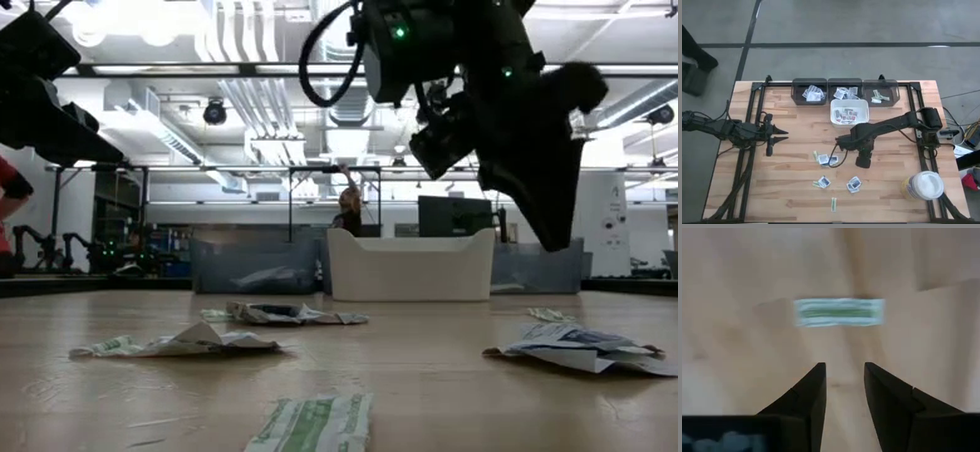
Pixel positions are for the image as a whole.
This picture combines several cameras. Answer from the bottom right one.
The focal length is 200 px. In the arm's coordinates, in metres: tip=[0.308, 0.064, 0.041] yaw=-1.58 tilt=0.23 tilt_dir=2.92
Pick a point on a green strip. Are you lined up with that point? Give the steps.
Green strip: pixel (840, 312)
Where the gripper would land: (848, 321)
Gap right in the picture ≈ -0.007 m
Gap up in the picture ≈ 0.008 m
Picture right, in the arm's axes = (cos(yaw), sin(yaw)) = (cos(-1.58), sin(-1.58)) = (-0.009, -1.000)
Picture up, in the arm's axes = (-sin(yaw), cos(yaw)) = (1.000, -0.009)
Move = gap right × picture right + gap up × picture up = -0.007 × (-0.009, -1.000) + 0.008 × (1.000, -0.009) = (0.008, 0.007) m
Goal = tip + move = (0.308, 0.064) + (0.008, 0.007) = (0.316, 0.071) m
Length of the move = √(0.008² + 0.007²) = 0.011 m
Lined up (within 0.02 m)? 0.011 < 0.02, so yes
